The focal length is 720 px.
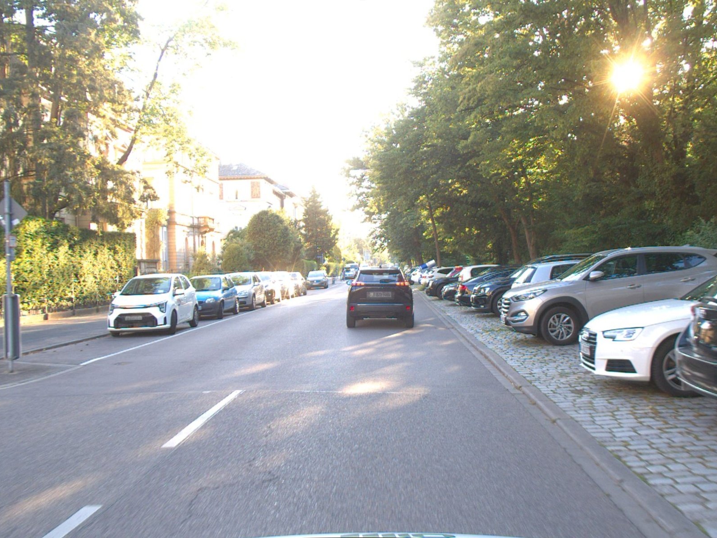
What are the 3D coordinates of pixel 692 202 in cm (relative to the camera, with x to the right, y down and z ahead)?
(1115, -210, 2417)

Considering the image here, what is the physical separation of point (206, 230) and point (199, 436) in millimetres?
60325

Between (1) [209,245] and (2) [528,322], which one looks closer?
(2) [528,322]

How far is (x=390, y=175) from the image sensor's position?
39702 mm

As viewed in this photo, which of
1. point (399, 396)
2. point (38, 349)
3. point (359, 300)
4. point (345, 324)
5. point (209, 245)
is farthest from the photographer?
point (209, 245)

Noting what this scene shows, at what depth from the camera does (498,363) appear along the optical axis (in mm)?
11580

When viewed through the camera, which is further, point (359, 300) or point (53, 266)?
point (53, 266)

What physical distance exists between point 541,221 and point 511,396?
30739 millimetres

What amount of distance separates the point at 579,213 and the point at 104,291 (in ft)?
60.9

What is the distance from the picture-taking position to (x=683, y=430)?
6.61 metres

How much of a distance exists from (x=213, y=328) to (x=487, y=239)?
2992cm

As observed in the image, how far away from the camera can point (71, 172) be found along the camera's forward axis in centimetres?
2517

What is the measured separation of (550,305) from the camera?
1333 centimetres

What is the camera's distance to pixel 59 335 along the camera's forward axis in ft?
61.4

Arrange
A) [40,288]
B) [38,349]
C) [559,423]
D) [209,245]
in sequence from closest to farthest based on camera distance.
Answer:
[559,423], [38,349], [40,288], [209,245]

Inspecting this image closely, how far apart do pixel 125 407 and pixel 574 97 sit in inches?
710

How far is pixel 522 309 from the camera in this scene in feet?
44.6

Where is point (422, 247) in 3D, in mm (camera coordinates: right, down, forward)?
(6907, -2158, 77639)

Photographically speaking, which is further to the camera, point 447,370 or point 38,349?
point 38,349

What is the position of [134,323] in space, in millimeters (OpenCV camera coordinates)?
(-5481, 1262, 17738)

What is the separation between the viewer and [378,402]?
28.0ft

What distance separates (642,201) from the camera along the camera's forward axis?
80.4ft

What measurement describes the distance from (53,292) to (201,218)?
136ft
